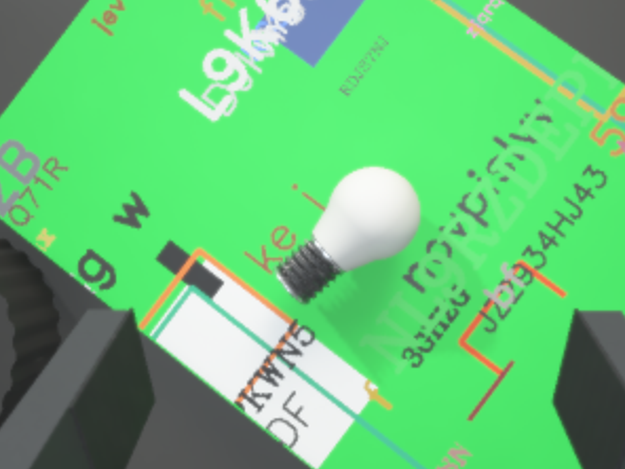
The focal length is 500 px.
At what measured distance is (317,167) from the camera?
0.124m

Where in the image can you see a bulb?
(353,231)

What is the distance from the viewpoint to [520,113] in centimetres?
11.8

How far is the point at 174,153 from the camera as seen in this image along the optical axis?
5.05 inches

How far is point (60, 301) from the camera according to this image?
0.146 metres

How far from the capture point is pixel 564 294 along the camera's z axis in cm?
11.8

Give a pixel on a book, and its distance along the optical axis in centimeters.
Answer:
[315, 85], 12.4 centimeters

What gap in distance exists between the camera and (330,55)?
0.123m

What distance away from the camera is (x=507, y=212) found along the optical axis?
119mm

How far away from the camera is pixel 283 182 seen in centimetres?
12.5
